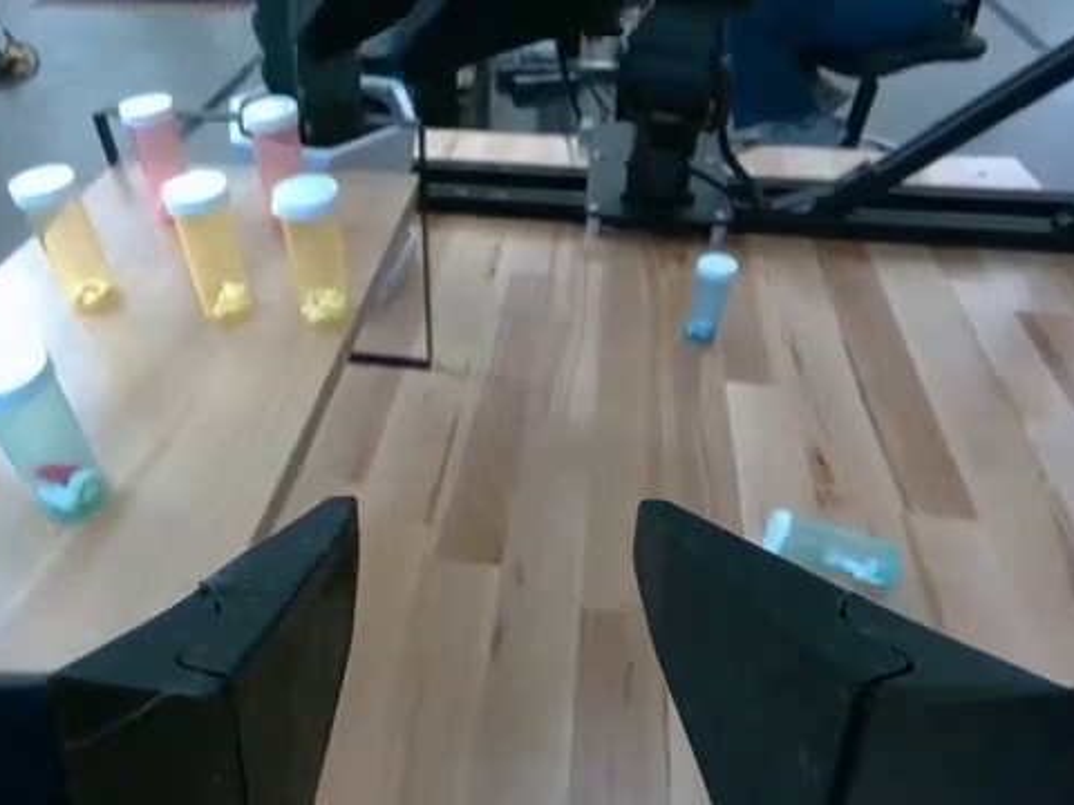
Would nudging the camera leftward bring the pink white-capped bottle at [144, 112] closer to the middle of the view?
yes

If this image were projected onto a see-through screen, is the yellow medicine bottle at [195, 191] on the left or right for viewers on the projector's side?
left

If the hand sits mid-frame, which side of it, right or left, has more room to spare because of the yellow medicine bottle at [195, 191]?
right

